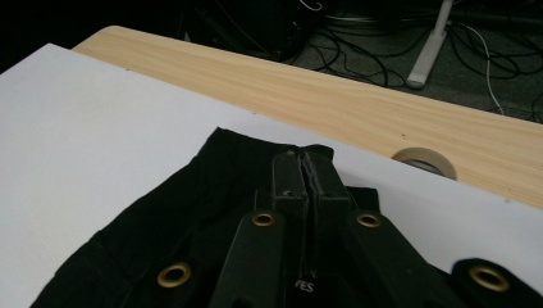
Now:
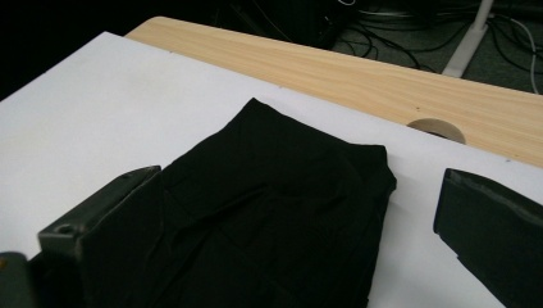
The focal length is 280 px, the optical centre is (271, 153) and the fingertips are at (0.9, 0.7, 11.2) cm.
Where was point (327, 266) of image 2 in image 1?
out of view
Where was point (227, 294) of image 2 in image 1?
out of view
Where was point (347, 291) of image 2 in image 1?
out of view
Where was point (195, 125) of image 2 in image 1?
[156, 160]
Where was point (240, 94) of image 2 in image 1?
[207, 121]
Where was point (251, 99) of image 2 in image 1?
[216, 129]
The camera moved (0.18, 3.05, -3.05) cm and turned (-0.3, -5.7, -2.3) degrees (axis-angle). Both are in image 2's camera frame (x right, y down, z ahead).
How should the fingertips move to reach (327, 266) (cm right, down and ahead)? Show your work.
Match in image 1: out of view, so can't triangulate
Depth ≈ 15.6 cm
Right of the camera = (x - centre x) · depth / focal length = (327 - 271) · 15.6 / 280 = 3.1 cm
Down from the camera = (y - centre y) · depth / focal length = (266 - 153) · 15.6 / 280 = 6.3 cm
From the fingertips = (right, down, depth) - fingertips = (3.1, 6.3, 15.6) - (0.9, 0.7, 11.2) = (2.2, 5.6, 4.4) cm
Would closing now pinch that exact spot? no
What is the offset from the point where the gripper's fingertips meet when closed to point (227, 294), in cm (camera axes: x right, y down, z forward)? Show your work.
Match in image 1: out of view, so can't triangulate
Depth ≈ 16.9 cm
Right of the camera = (x - centre x) · depth / focal length = (227 - 271) · 16.9 / 280 = -2.7 cm
Down from the camera = (y - centre y) · depth / focal length = (294 - 153) · 16.9 / 280 = 8.5 cm
From the fingertips = (right, down, depth) - fingertips = (-2.7, 8.5, 16.9) - (0.9, 0.7, 11.2) = (-3.6, 7.8, 5.7) cm
Would closing now pinch that exact spot? no
